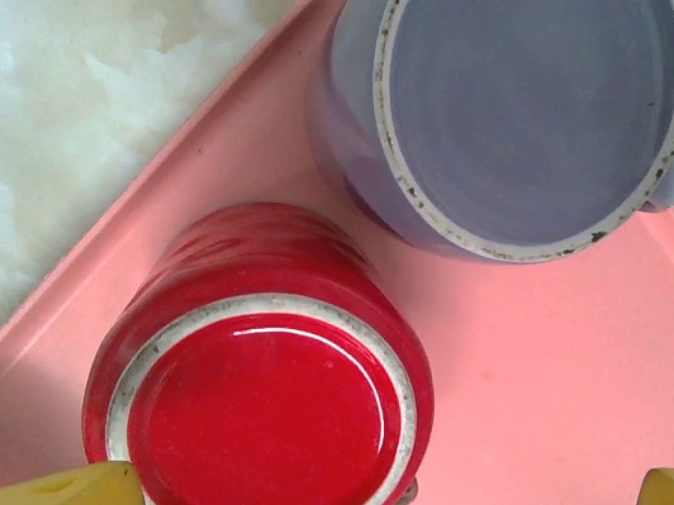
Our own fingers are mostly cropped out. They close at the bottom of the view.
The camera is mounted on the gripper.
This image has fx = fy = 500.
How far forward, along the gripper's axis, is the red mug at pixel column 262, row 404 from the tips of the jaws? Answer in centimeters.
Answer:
2.2 centimeters
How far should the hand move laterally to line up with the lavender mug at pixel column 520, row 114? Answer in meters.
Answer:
0.027 meters right
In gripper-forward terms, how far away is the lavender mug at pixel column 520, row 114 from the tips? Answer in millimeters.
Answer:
42 millimeters
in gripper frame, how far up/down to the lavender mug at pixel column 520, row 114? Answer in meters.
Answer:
0.063 meters up
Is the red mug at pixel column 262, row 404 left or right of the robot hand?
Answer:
left
